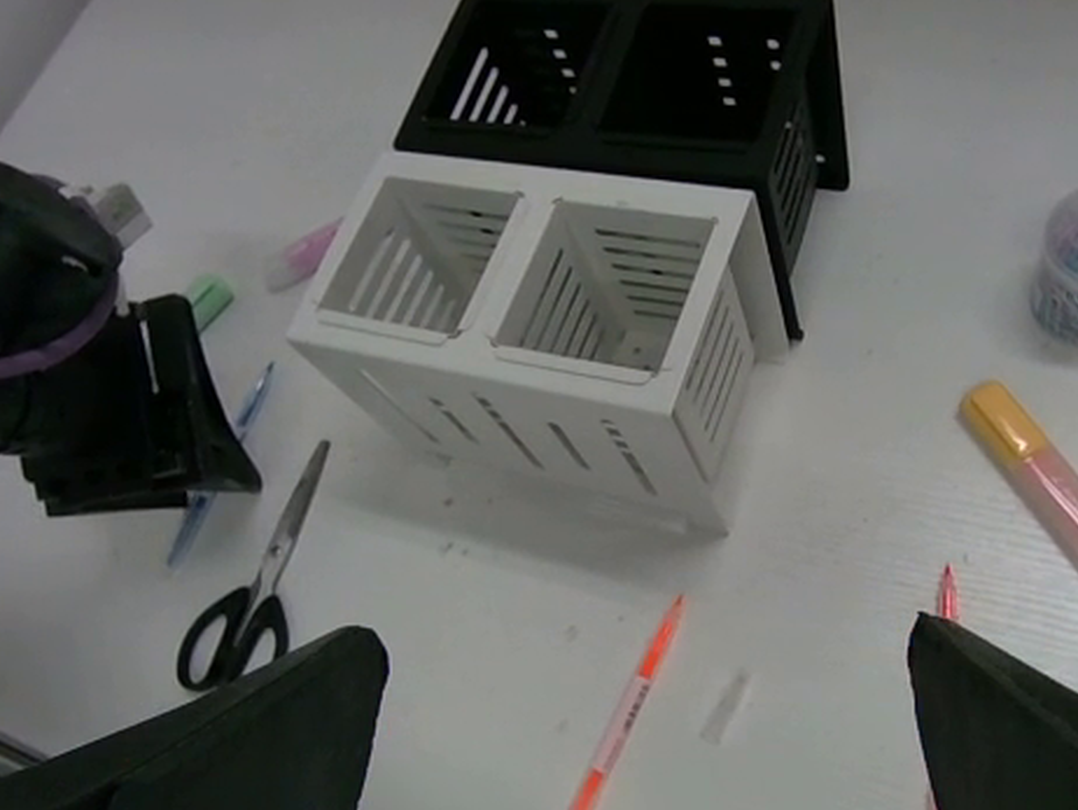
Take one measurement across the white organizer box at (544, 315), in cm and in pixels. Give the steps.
Actual size ≈ 14.7 cm
Edges: (505, 468), (581, 174)
Size in pixels = √((581 − 505)² + (468 − 174)²) = 304 px
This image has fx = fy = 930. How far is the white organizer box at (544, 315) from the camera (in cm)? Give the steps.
Distance from the camera = focal length × actual size / size in pixels = 930 × 14.7 / 304 = 45.0 cm
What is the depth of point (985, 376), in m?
0.462
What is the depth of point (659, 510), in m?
0.477
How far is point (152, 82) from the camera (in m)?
0.702
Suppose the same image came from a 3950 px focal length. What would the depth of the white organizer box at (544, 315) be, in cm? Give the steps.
Distance from the camera = focal length × actual size / size in pixels = 3950 × 14.7 / 304 = 191.0 cm
